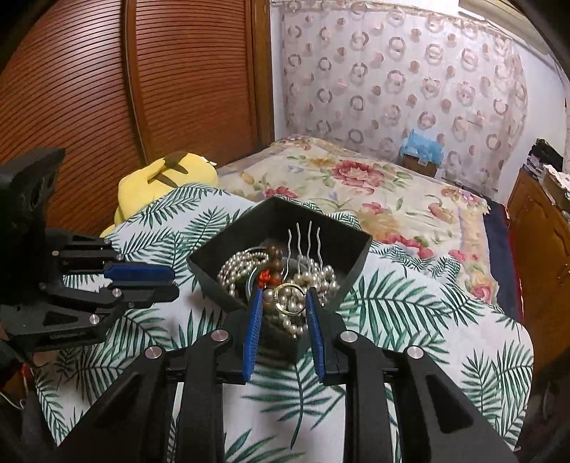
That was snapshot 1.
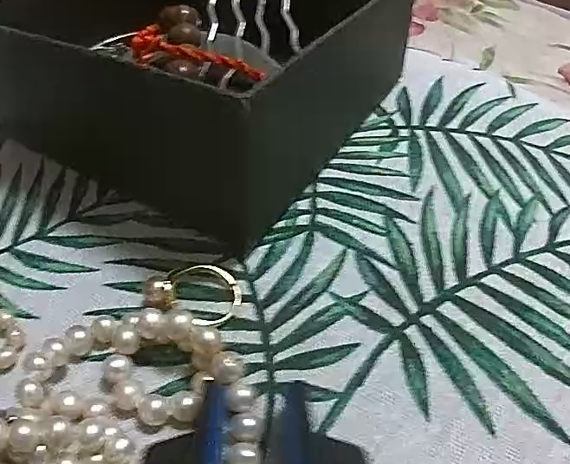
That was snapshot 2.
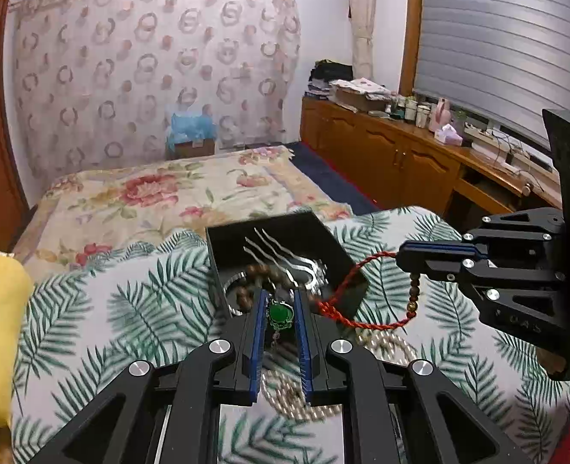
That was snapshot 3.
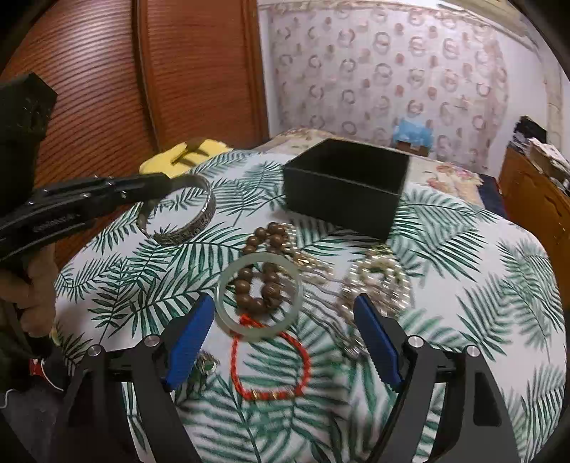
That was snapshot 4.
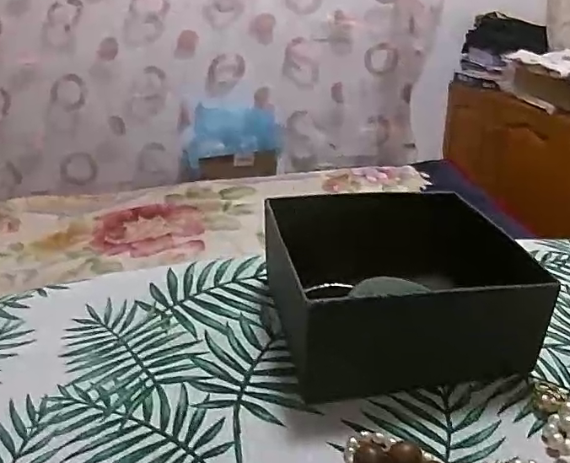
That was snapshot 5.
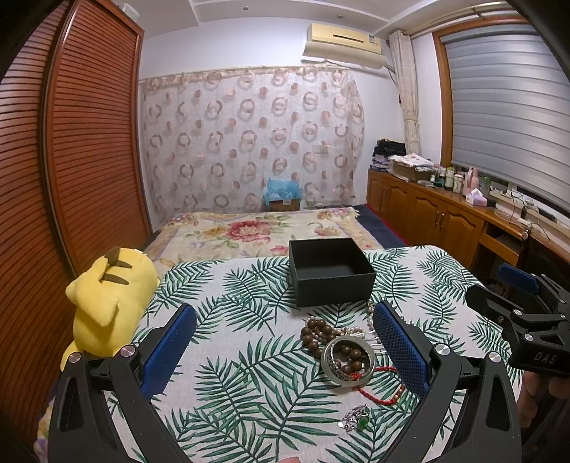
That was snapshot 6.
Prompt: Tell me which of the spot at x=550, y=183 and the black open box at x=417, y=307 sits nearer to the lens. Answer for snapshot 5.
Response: The black open box at x=417, y=307

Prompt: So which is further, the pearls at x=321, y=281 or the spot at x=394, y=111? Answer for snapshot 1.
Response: The spot at x=394, y=111

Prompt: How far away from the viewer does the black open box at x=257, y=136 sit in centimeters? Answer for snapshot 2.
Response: About 13.1 cm

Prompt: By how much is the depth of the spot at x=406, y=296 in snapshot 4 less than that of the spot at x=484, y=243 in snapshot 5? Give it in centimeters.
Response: 14.0 cm

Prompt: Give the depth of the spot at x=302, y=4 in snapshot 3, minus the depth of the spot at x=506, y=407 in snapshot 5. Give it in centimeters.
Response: 137.3 cm

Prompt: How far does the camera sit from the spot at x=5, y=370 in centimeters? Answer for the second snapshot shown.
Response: About 13.0 cm

